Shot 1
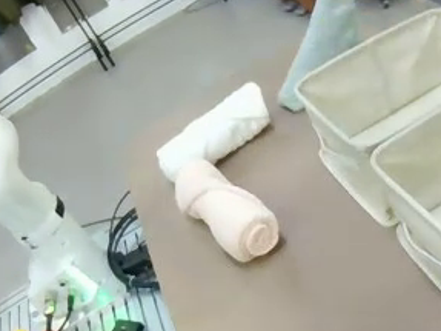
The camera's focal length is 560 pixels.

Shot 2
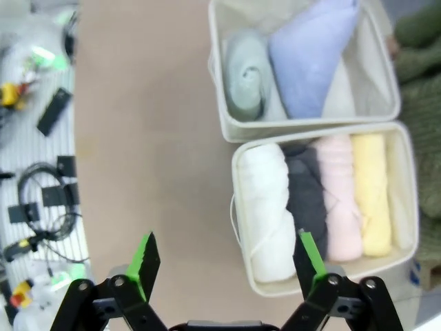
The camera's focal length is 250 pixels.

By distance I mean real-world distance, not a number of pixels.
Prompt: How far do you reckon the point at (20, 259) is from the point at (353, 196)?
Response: Around 0.947 meters

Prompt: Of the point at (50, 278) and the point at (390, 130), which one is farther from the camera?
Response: The point at (50, 278)

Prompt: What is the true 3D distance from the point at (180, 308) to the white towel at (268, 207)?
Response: Around 0.293 meters

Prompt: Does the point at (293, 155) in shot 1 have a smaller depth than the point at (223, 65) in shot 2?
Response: No

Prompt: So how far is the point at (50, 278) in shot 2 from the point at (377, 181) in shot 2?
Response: Around 0.835 meters

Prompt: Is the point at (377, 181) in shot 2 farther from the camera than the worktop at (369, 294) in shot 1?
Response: No

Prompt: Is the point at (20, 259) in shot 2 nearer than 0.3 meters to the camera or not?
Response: No

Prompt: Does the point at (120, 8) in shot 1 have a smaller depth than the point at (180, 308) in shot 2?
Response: No

